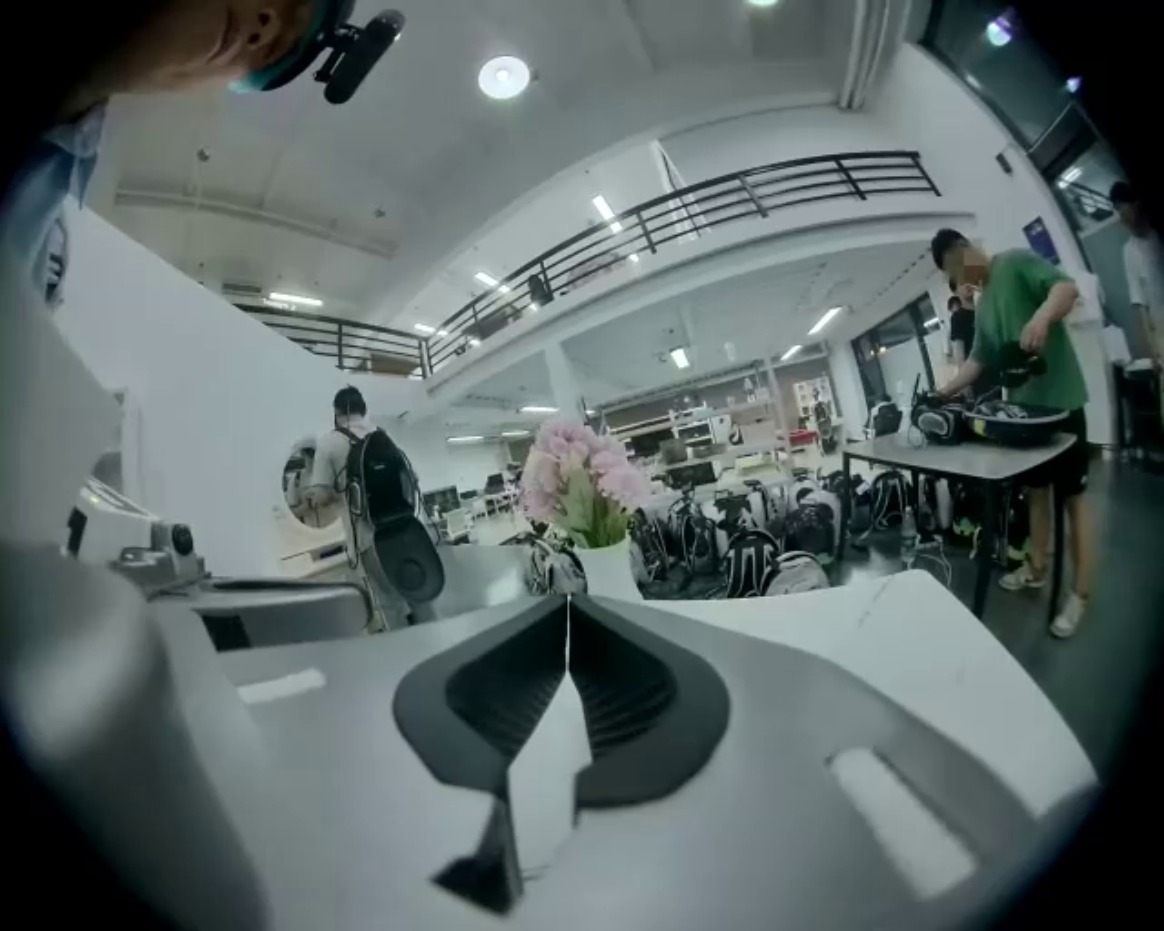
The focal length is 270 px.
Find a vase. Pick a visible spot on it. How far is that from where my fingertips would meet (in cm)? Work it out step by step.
Where the fingertips would meet: pixel (558, 586), depth ≈ 10.7 cm
Vase: pixel (612, 573), depth ≈ 26.5 cm
Ahead = object depth - fingertip depth = 26.5 - 10.7 = 15.8 cm
Right of the fingertips ≈ 4.4 cm
Down from the fingertips ≈ 6.5 cm
Straight-line distance = sqrt(ahead^2 + right^2 + down^2) = sqrt(15.8^2 + 4.4^2 + 6.5^2) = 17.6 cm
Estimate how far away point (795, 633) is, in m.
0.27
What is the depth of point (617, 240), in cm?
275.6
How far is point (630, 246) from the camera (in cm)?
268.6
